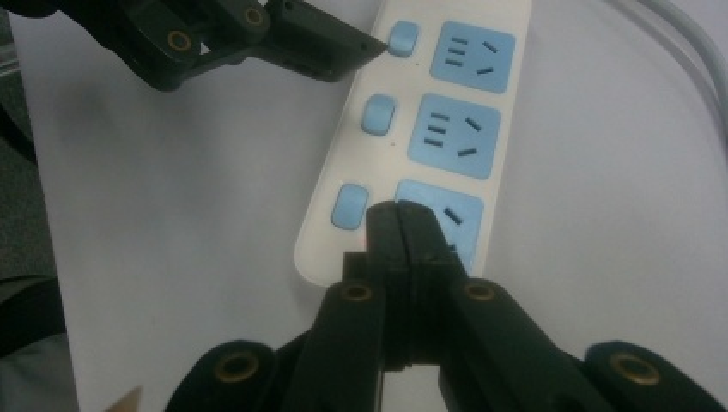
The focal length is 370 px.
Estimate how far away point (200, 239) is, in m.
0.169
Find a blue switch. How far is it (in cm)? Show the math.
Position in the image: (380, 103)
Opposite edges: (364, 111), (390, 118)
Apparent size = sqrt((390 - 364)**2 + (118 - 111)**2) = 27 px
True size ~ 1.1 cm
Distance from the camera = focal length * true size / apparent size = 370 * 1.1 / 27 = 15.1 cm
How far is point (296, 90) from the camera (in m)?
0.195
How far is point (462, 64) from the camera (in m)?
0.166
